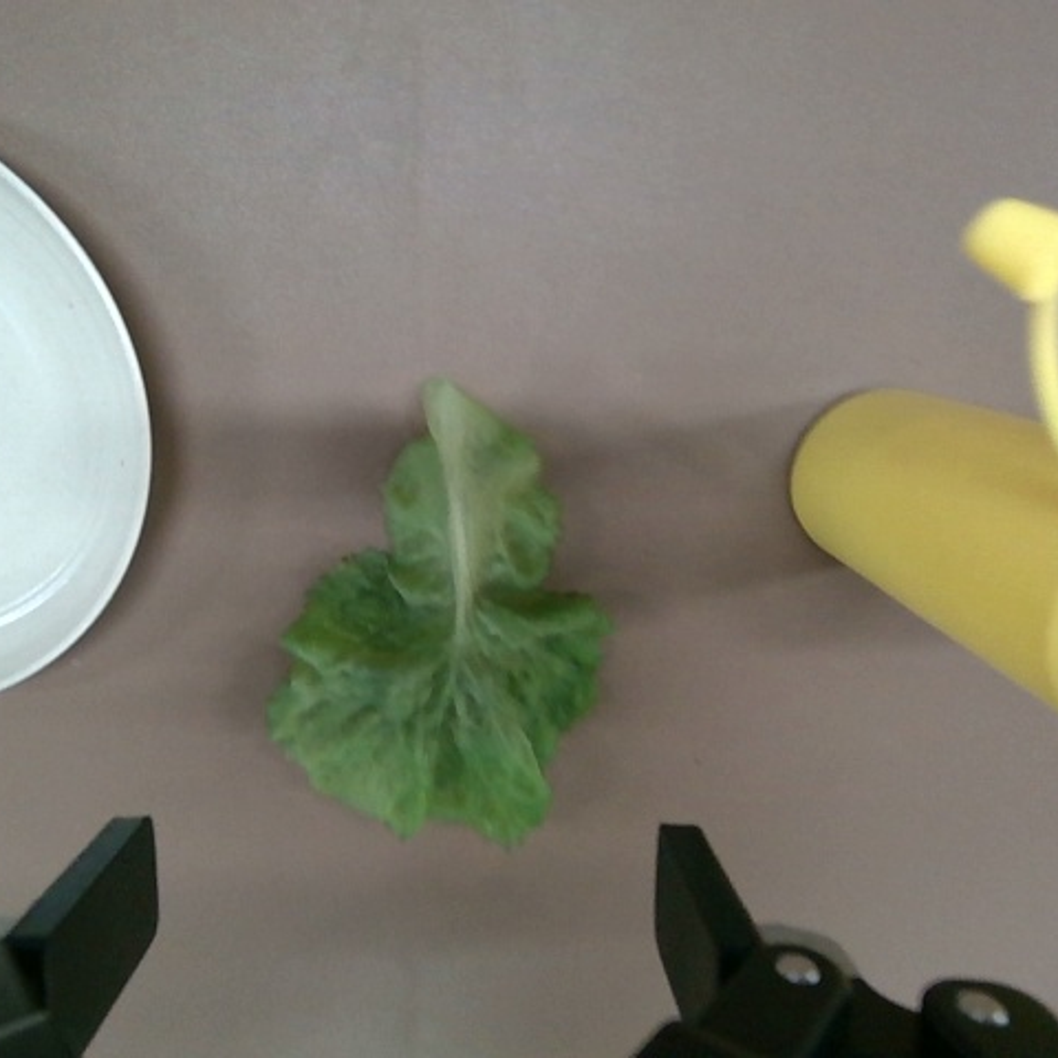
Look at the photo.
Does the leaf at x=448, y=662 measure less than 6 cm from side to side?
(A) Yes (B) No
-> B
